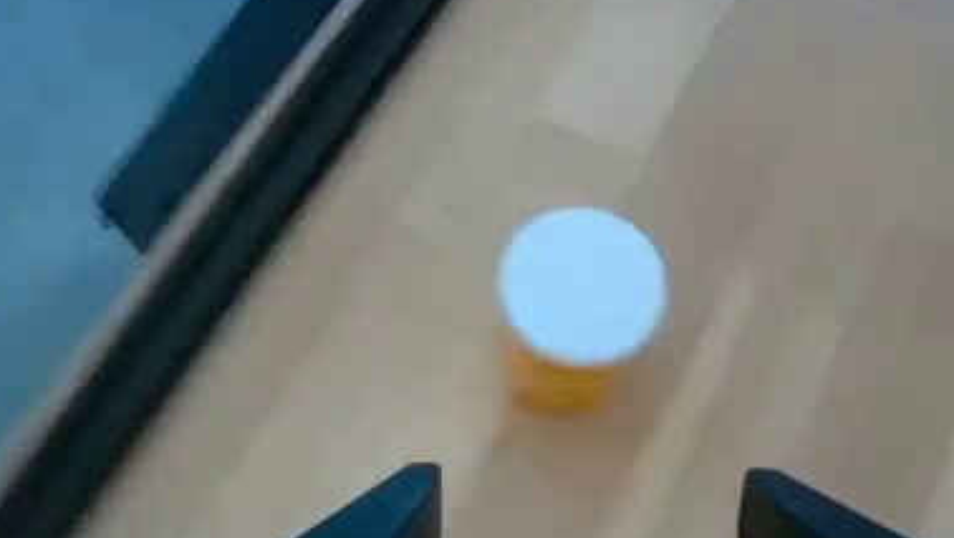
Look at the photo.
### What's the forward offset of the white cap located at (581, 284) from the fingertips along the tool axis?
11.6 centimetres.

